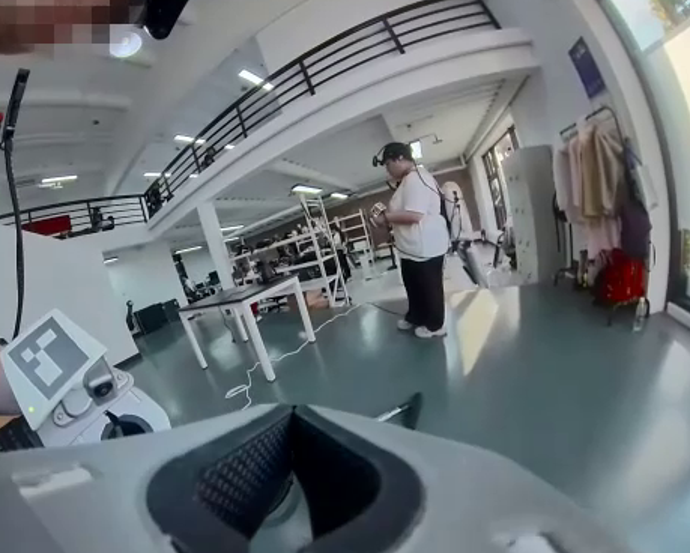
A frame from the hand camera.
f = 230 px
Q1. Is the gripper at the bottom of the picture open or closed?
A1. It looks slightly open.

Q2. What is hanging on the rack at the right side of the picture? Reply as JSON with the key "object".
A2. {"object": "clothes"}

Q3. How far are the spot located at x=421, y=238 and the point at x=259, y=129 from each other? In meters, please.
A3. 2.62

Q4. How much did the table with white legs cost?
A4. I can't tell the table's price from a photo.

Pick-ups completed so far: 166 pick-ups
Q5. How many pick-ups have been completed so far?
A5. So far, 166 pick-ups have been completed.

